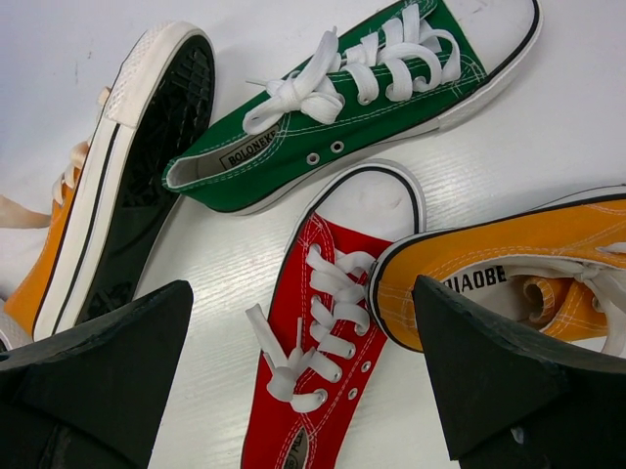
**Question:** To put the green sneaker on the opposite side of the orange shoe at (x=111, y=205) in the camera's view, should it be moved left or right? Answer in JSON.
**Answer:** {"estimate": "left"}

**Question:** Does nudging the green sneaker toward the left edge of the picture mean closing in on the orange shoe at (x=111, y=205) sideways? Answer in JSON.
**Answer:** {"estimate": "yes"}

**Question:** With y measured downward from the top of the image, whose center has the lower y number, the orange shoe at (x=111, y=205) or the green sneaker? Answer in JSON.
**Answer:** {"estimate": "the green sneaker"}

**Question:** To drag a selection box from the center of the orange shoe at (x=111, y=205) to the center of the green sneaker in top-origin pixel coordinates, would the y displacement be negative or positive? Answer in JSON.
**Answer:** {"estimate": "negative"}

